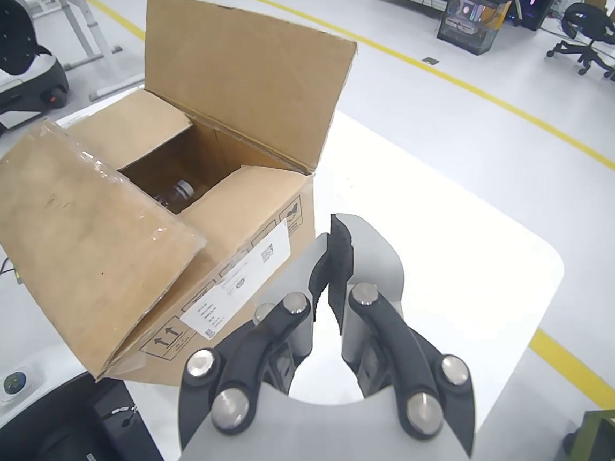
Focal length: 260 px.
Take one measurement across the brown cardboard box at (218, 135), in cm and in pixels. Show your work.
Real span: about 32.1 cm
Endpoints: (51, 321), (314, 29)
Span in the image = sqrt((314 - 51)^2 + (321 - 29)^2) = 393 px
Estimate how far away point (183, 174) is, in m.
0.422
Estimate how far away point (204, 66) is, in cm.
29.5
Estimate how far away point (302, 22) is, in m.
2.414
